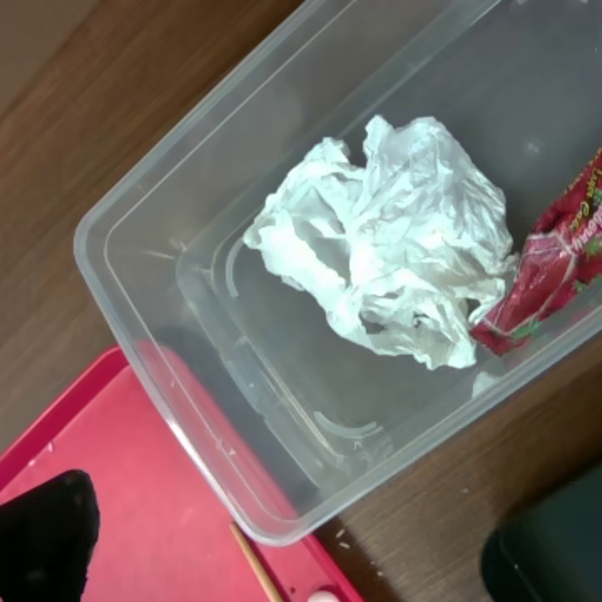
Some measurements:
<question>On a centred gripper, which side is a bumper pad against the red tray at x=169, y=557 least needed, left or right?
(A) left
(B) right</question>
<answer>B</answer>
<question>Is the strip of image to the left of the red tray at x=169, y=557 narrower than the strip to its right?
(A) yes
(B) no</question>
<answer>A</answer>
